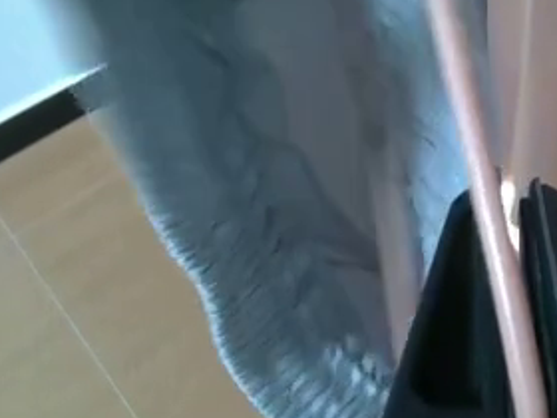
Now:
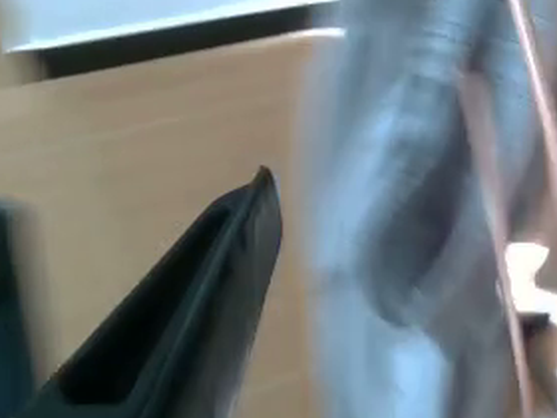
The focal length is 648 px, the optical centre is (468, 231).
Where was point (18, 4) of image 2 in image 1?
out of view
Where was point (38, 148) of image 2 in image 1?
out of view
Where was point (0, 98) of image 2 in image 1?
out of view
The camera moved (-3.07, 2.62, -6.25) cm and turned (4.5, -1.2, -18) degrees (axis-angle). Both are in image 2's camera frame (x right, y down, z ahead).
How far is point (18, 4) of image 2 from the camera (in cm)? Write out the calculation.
Match in image 1: out of view, so can't triangulate
Depth ≈ 161.1 cm
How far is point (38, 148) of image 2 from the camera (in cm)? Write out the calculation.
Match in image 1: out of view, so can't triangulate
Depth ≈ 156.7 cm
